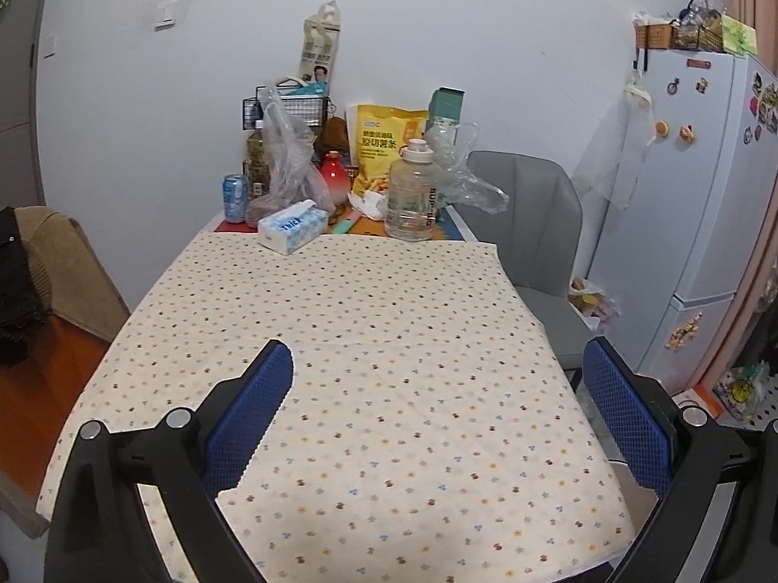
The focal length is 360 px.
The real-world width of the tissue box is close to 8.5 cm.
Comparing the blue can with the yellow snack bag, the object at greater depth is the yellow snack bag.
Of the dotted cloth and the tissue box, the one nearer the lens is the dotted cloth.
